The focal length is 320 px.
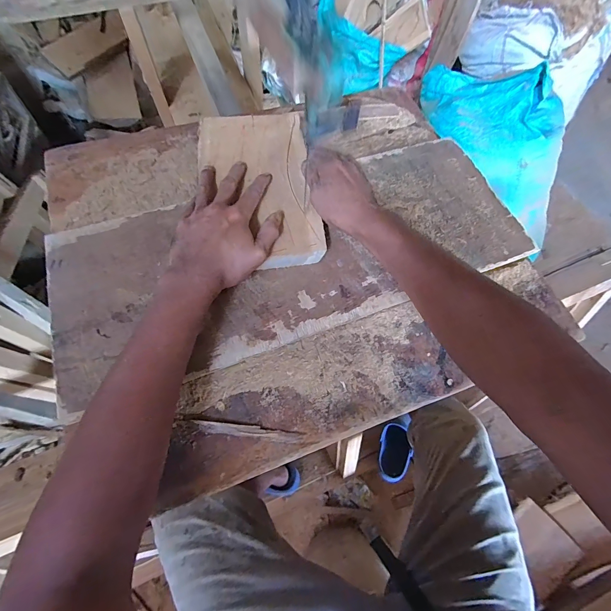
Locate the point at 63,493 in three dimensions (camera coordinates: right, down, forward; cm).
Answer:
(-15.9, 12.3, 21.0)

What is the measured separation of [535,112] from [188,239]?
3.968ft

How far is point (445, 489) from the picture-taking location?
535 mm

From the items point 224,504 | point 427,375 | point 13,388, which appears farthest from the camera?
point 13,388

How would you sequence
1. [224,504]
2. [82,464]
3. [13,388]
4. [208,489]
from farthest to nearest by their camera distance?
[13,388], [224,504], [208,489], [82,464]

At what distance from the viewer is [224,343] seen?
0.361 metres

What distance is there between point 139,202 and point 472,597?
713 millimetres

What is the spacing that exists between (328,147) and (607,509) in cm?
52.0

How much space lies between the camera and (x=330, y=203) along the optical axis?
0.397 meters

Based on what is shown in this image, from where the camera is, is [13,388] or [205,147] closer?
[205,147]

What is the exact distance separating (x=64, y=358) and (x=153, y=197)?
235 mm

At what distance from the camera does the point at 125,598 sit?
0.212m

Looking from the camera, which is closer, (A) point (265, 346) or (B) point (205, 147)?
(A) point (265, 346)

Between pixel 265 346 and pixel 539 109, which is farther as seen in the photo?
pixel 539 109

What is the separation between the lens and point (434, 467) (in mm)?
584

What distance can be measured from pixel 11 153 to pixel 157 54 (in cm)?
52.2

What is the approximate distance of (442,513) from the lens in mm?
514

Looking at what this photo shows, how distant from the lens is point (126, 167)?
467 millimetres

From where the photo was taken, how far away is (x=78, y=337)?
351mm

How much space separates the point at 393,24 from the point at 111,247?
1.346 metres

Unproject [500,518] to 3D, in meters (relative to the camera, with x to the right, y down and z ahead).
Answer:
(0.309, 0.337, 0.505)

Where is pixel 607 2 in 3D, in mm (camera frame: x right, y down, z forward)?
(947, -951, 1002)

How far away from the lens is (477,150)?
1.059 m
